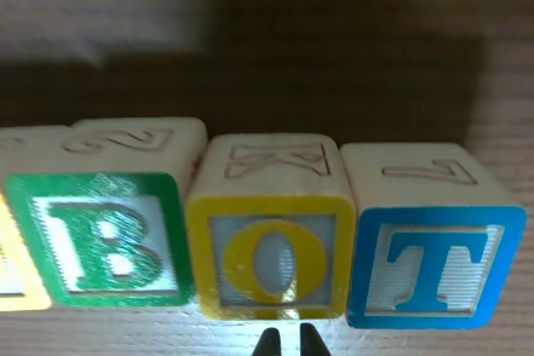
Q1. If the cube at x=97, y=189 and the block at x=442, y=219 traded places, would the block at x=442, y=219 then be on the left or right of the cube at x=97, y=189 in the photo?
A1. left

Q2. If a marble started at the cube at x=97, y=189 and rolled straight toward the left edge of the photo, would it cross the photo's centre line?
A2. no

